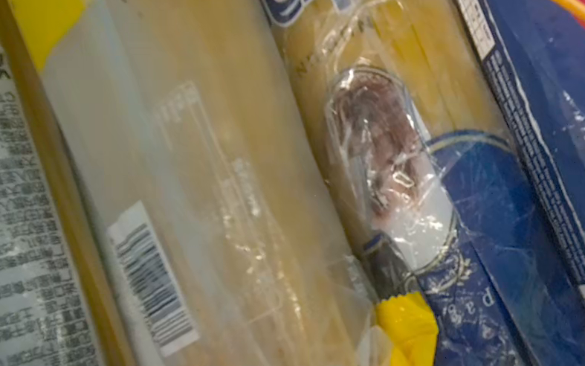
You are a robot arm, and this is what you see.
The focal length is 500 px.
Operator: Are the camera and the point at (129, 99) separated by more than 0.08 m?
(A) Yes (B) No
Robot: A
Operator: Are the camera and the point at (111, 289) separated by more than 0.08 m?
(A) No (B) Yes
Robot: B
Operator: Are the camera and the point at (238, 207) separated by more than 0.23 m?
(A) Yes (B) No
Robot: B
